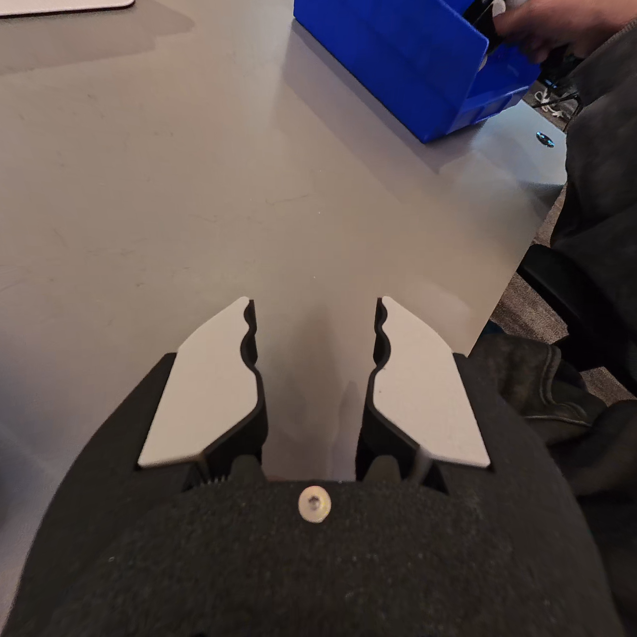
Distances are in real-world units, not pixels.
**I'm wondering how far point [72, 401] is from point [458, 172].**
0.423 meters

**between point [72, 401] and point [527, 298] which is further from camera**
Point [527, 298]

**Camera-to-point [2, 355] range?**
0.141 meters

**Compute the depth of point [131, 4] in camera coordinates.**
0.281 meters

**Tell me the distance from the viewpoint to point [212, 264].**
0.195 meters

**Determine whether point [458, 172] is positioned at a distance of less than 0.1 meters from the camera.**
No

